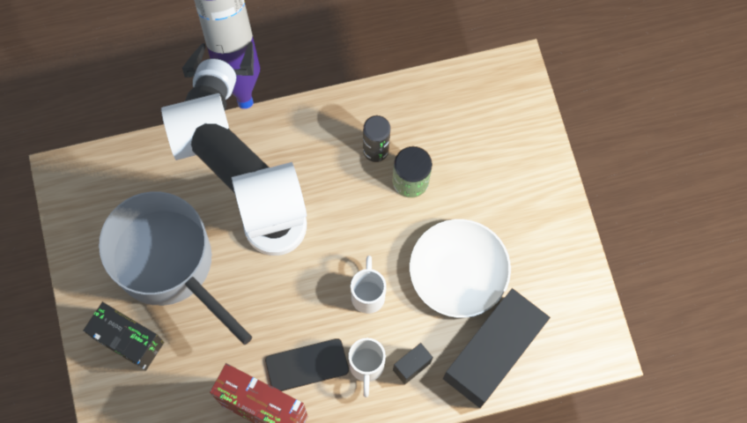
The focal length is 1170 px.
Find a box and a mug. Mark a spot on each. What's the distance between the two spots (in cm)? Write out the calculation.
Box: pixel (496, 348), depth ~ 217.7 cm
Mug: pixel (366, 361), depth ~ 225.6 cm
Difference across the image ~ 24.3 cm
Depth difference = 225.6 - 217.7 = 7.9 cm
Straight-line distance = sqrt(difference across the image**2 + depth difference**2) = sqrt(24.3**2 + 7.9**2) = 25.6 cm
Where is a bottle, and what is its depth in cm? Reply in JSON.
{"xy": [229, 40], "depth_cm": 216.8}
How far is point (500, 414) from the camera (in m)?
2.84
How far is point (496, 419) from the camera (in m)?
2.84
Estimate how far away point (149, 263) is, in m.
2.30
